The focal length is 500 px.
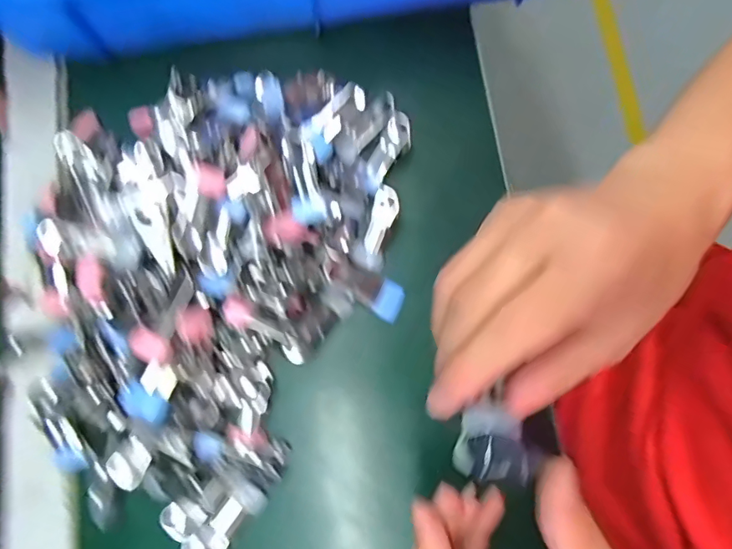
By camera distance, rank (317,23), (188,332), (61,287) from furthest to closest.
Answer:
(317,23)
(61,287)
(188,332)

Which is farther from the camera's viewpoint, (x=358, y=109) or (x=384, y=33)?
(x=384, y=33)

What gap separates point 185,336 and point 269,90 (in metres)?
0.173

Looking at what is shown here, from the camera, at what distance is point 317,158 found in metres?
0.338

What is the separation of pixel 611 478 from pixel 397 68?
363mm

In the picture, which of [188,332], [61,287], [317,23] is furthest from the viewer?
[317,23]

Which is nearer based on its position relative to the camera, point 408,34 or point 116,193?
point 116,193

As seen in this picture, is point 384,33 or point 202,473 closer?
point 202,473

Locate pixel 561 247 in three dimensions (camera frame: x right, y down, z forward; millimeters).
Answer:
(72, -10, 179)

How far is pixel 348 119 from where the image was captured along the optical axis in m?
0.342

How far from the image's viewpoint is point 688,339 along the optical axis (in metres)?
0.331

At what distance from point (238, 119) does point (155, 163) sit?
0.059 meters

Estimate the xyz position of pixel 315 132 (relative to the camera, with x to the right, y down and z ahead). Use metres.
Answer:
(-0.033, -0.094, 0.337)

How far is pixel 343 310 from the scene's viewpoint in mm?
325

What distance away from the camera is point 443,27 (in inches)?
15.28

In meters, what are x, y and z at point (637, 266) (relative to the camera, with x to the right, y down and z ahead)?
(0.097, -0.003, 0.172)

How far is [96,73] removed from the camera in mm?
373

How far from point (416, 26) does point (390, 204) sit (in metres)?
0.159

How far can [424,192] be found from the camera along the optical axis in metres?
0.361

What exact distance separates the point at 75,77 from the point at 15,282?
0.150 meters

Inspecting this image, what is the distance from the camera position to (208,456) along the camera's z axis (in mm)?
292

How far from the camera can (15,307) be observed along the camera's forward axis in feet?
1.103

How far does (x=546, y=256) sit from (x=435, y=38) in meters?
0.274
